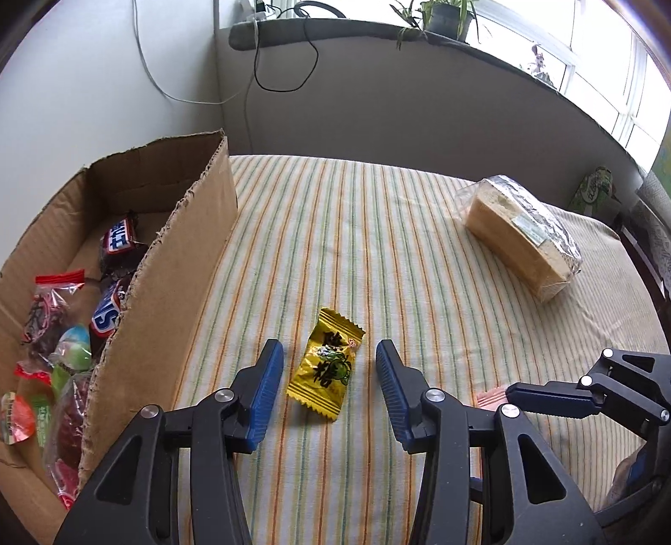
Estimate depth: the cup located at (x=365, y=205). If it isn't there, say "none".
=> none
Find a yellow wrapped candy and give the pixel. If it isn't there, say "none".
=> (x=327, y=363)
From the camera, how far is the point at (x=343, y=477)?
=> About 85 mm.
Locate the cardboard box with one point. If it isn't there, say "none".
=> (x=179, y=269)
At what distance from the camera does the striped cloth located at (x=377, y=235) appear? If it isn't there, say "none".
=> About 181 mm.
How far into the scene is the point at (x=292, y=221), counting from the camera?
=> About 182 mm.
